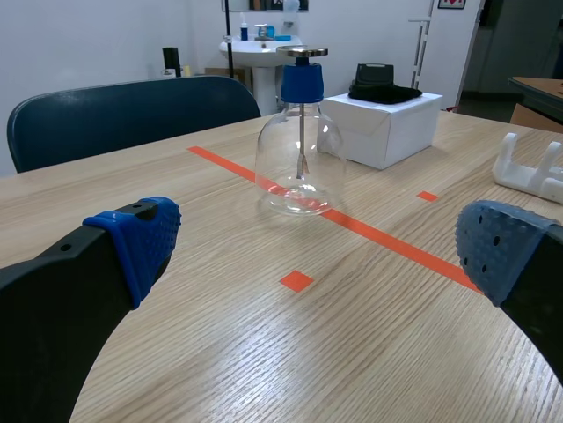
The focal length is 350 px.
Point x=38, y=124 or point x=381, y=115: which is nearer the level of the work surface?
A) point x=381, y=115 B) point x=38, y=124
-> B
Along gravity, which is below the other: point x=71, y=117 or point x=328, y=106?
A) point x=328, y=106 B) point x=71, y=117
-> B
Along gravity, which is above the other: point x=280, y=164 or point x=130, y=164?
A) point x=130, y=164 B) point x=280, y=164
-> B
